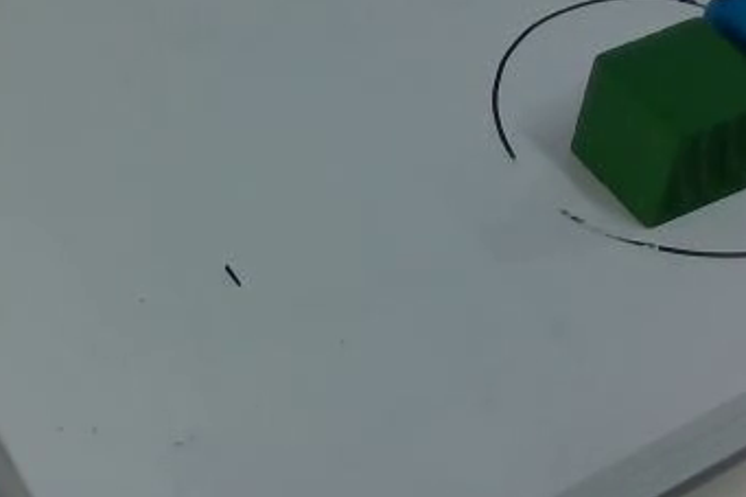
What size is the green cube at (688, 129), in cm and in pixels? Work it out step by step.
Actual size ≈ 7.4 cm
Opposite edges: (610, 51), (745, 186)
Size in pixels = sqrt((745 - 610)^2 + (186 - 51)^2) = 191 px
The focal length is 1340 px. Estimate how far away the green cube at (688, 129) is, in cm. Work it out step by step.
Depth = focal length * actual size / size in pixels = 1340 * 7.4 / 191 = 51.9 cm
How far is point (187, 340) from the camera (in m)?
0.489
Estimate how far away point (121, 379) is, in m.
0.479
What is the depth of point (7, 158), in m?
0.557
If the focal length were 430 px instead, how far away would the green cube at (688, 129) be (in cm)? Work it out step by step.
Depth = focal length * actual size / size in pixels = 430 * 7.4 / 191 = 16.7 cm
